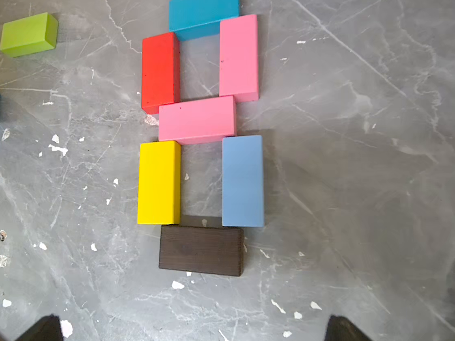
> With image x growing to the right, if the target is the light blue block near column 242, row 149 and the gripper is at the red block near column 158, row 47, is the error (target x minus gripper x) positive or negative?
positive
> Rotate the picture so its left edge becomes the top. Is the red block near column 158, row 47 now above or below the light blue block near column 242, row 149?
above
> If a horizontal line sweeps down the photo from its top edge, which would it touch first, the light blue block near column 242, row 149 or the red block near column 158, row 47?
the red block
